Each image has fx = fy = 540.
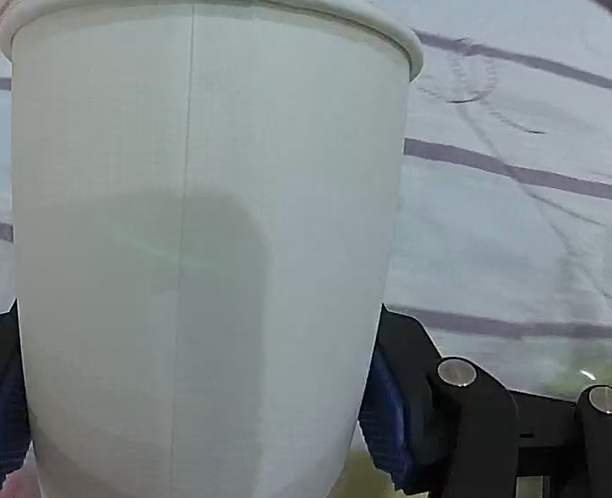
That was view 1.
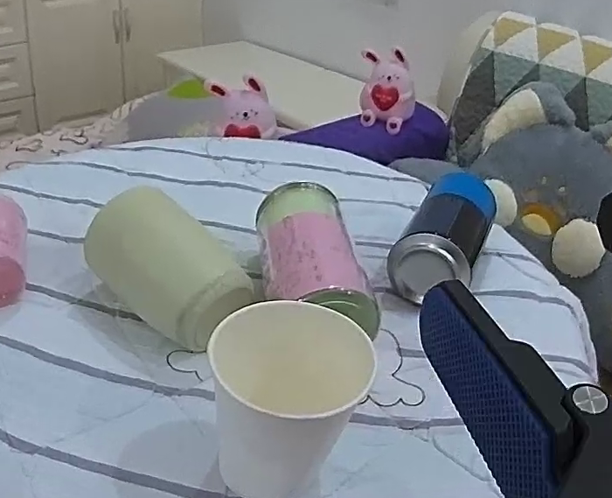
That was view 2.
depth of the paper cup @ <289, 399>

About 10.7 inches.

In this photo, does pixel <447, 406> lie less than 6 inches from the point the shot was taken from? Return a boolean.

False

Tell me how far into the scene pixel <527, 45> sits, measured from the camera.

About 40.3 inches.

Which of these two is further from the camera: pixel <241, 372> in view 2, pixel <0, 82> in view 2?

Pixel <0, 82> in view 2.

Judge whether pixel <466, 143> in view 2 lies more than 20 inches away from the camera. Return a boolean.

True

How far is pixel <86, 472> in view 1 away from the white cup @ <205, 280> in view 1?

About 1.6 inches.

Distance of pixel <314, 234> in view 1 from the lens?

About 3.0 inches.

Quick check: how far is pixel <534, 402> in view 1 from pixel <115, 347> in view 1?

About 2.7 inches.

